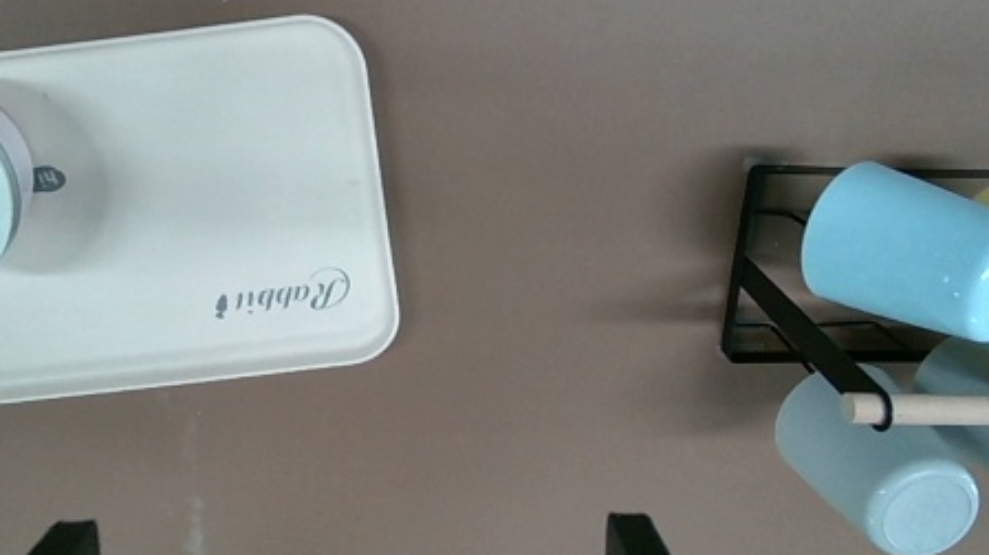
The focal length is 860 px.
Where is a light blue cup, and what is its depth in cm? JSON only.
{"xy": [901, 249], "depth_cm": 39.6}
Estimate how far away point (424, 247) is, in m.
0.529
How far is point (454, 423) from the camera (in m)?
0.572
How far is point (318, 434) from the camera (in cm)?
57.1
